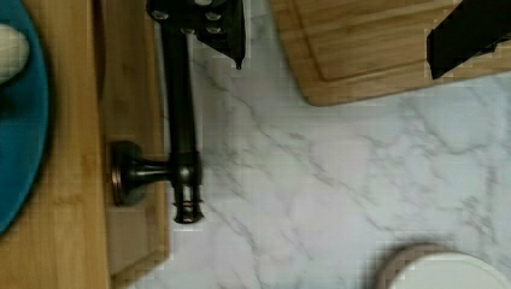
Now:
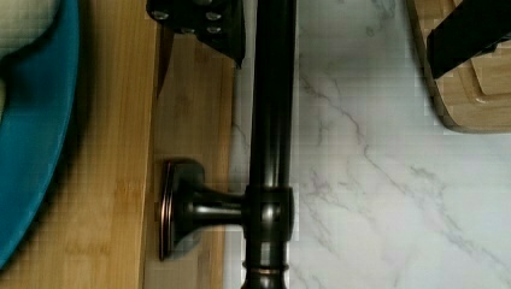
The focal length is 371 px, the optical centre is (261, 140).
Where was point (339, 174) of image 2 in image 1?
[242, 144]
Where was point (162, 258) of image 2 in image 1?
[118, 205]
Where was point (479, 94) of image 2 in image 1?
[321, 79]
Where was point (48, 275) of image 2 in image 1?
[43, 221]
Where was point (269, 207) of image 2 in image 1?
[184, 165]
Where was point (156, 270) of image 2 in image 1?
[115, 212]
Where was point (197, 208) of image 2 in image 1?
[137, 173]
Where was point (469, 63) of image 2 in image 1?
[313, 59]
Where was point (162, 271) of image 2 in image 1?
[120, 212]
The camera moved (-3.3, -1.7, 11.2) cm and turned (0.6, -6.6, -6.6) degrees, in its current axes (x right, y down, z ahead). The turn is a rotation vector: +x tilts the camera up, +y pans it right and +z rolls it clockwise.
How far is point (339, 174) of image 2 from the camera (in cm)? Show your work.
Same point in image 1: (242, 144)
Lens distortion: small
With the camera's turn undone = (242, 144) rotated by (-0.6, 6.6, 6.6) degrees = (284, 148)
Parallax in x = 284 - 339 = -55 px
Pixels from centre = 284 - 261 = 23 px
Depth = (focal length * move right - pixels from centre * move ahead) / parallax = (371 * (-3.3) - 23 * 11.2) / (-55) = (-1224.3 - 257.6) / (-55) = -1481.9 / (-55) = 26.9 cm
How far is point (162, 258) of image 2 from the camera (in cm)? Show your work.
Same point in image 1: (118, 205)
Lens distortion: small
With the camera's turn undone = (118, 205) rotated by (-0.6, 6.6, 6.6) degrees = (159, 193)
Parallax in y = 193 - 258 = -65 px
Pixels from centre = 193 - 140 = 53 px
Depth = (focal length * move down - pixels from centre * move ahead) / parallax = (371 * (-1.7) - 53 * 11.2) / (-65) = (-630.7 - 593.6) / (-65) = -1224.3 / (-65) = 18.8 cm
